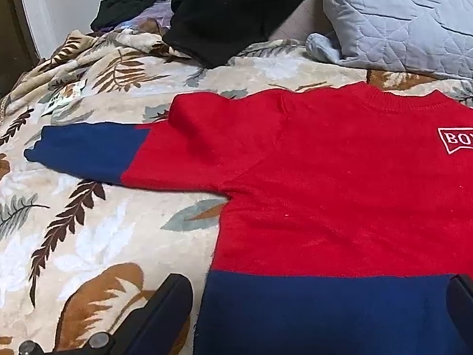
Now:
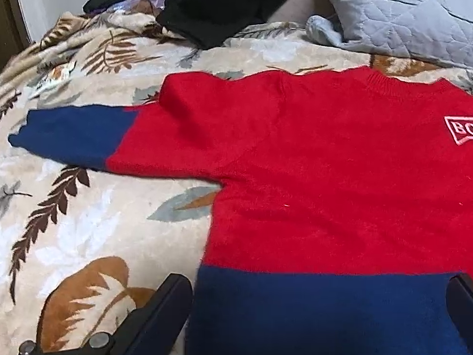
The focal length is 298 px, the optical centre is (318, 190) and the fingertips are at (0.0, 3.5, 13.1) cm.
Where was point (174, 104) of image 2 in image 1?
[183, 123]
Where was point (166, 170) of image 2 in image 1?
[177, 184]
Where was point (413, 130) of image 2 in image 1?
[409, 142]
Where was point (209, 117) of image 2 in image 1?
[216, 134]
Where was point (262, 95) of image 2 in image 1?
[266, 112]
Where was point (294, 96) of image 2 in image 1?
[296, 113]
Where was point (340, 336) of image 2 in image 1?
[337, 334]
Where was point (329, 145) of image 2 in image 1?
[330, 158]
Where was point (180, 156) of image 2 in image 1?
[189, 171]
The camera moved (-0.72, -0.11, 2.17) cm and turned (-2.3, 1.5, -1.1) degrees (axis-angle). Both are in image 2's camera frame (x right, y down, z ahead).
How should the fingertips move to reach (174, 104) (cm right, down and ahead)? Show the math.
Match in image 1: (183, 123)
Lens distortion: too large to triangulate
Depth by eye ≈ 29.0 cm
Right of the camera ≈ -15.7 cm
Down from the camera ≈ -9.3 cm
Offset = (right, down, depth) - fingertips = (-15.7, -9.3, 29.0) - (0.0, 3.5, 13.1) = (-15.7, -12.8, 15.9) cm
If I closed now, would that point be between the fingertips? no
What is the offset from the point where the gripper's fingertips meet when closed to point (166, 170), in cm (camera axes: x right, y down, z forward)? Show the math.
Match in image 1: (177, 184)
Lens distortion: too large to triangulate
Depth by eye ≈ 25.1 cm
Right of the camera ≈ -14.1 cm
Down from the camera ≈ -1.8 cm
Offset = (right, down, depth) - fingertips = (-14.1, -1.8, 25.1) - (0.0, 3.5, 13.1) = (-14.1, -5.3, 12.0) cm
If I closed now, would that point be between the fingertips? no
